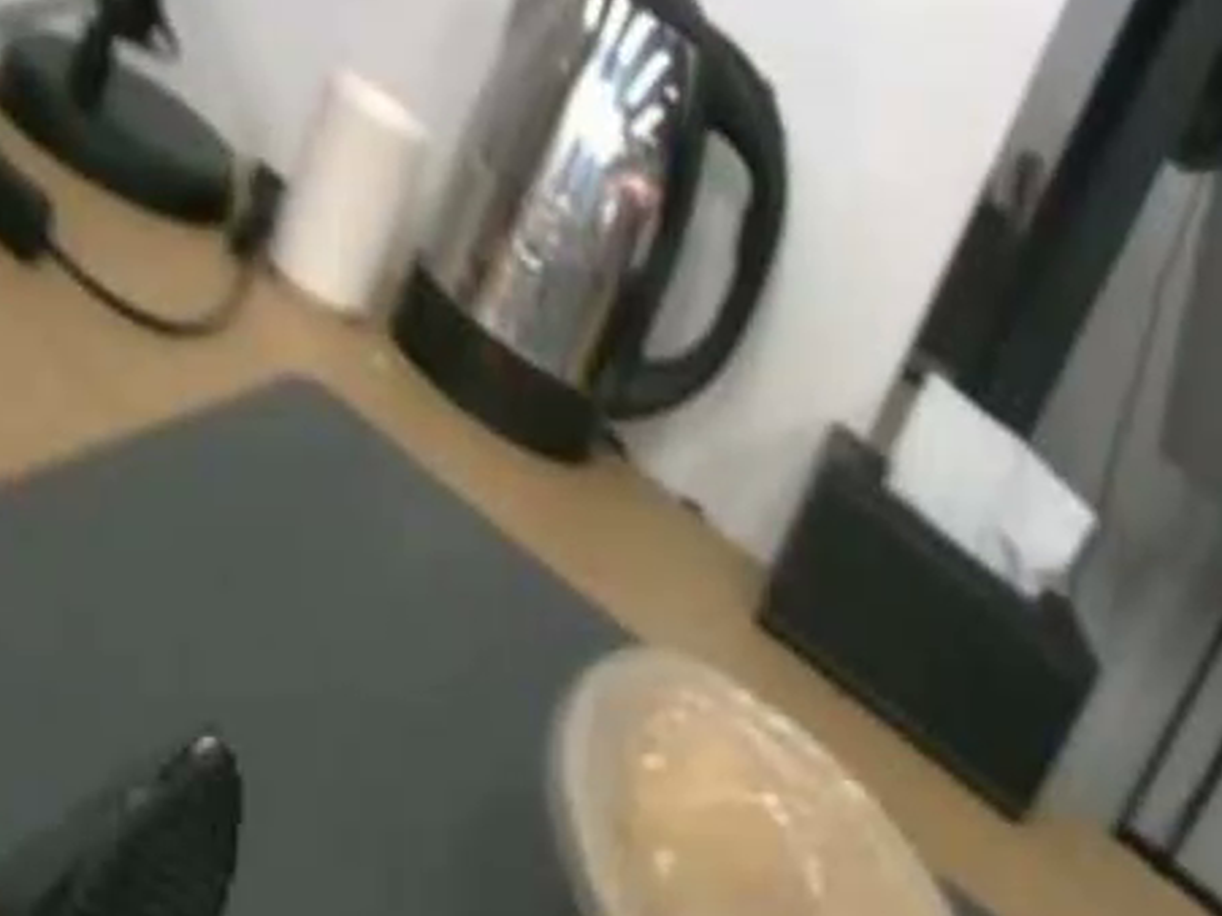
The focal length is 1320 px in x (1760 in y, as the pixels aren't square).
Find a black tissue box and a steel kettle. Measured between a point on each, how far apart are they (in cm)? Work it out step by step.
Black tissue box: pixel (984, 670), depth: about 80.9 cm
Steel kettle: pixel (551, 256), depth: about 78.5 cm
Gap across the image: about 32.2 cm
Depth gap = 80.9 - 78.5 = 2.4 cm
Total distance = sqrt(gap across the image^2 + depth gap^2) = sqrt(32.2^2 + 2.4^2) = 32.3 cm
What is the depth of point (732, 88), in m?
0.808
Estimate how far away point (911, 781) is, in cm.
77.7
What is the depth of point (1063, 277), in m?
0.985
